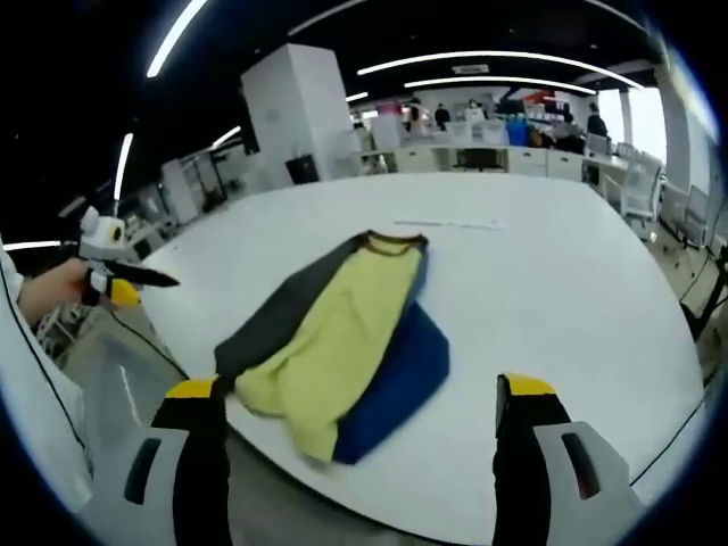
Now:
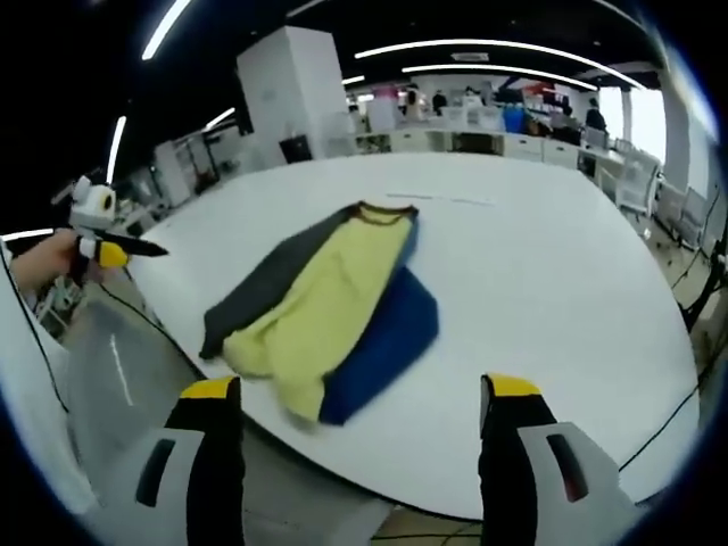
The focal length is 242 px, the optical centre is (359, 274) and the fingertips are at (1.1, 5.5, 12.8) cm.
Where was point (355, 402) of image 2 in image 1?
[369, 442]
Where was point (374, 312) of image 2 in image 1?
[386, 352]
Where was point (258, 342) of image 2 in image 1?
[270, 382]
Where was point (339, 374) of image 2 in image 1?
[352, 416]
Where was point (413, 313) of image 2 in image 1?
[424, 353]
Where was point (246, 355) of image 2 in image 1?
[258, 394]
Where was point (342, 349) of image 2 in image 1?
[355, 392]
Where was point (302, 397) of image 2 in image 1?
[315, 441]
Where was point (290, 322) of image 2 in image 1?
[301, 361]
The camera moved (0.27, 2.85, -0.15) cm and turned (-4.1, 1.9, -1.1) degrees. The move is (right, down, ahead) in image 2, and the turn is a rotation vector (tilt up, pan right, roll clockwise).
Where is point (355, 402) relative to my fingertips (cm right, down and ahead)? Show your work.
Same point in image 1: (369, 442)
Lens distortion: too large to triangulate
Estimated depth ≈ 20.5 cm
Right of the camera ≈ -0.4 cm
Down from the camera ≈ 12.1 cm
Offset = (right, down, depth) − fingertips = (-0.4, 12.1, 20.5) − (1.1, 5.5, 12.8) = (-1.5, 6.6, 7.7) cm
If I closed now, would that point be between the fingertips? no
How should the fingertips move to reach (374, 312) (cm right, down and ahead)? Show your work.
Same point in image 1: (386, 352)
Lens distortion: too large to triangulate
Estimated depth ≈ 28.8 cm
Right of the camera = (x − centre x) × depth / focal length = (374 − 359) × 28.8 / 242 = 1.8 cm
Down from the camera = (y − centre y) × depth / focal length = (312 − 274) × 28.8 / 242 = 4.5 cm
Offset = (right, down, depth) − fingertips = (1.8, 4.5, 28.8) − (1.1, 5.5, 12.8) = (0.7, -1.0, 16.0) cm
If I closed now, would that point be between the fingertips? no
